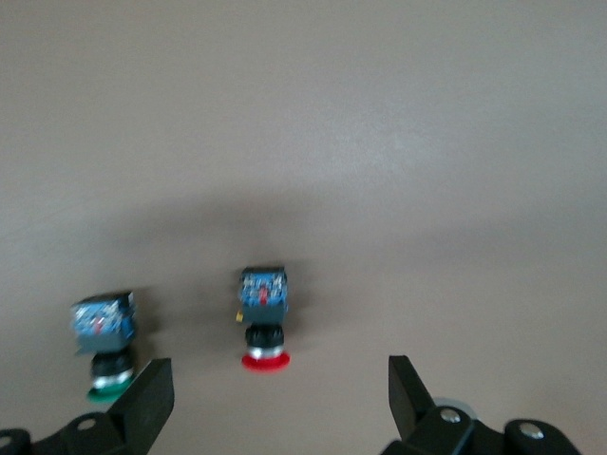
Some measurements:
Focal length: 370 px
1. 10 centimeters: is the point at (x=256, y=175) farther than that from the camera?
Yes.
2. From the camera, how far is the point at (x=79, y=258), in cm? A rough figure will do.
30 centimeters.
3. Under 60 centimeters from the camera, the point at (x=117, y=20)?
Yes.
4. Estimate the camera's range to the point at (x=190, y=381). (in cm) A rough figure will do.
31 centimeters.
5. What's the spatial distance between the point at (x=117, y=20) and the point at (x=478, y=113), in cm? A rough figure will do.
29 centimeters.
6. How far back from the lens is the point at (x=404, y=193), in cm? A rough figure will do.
30 centimeters.
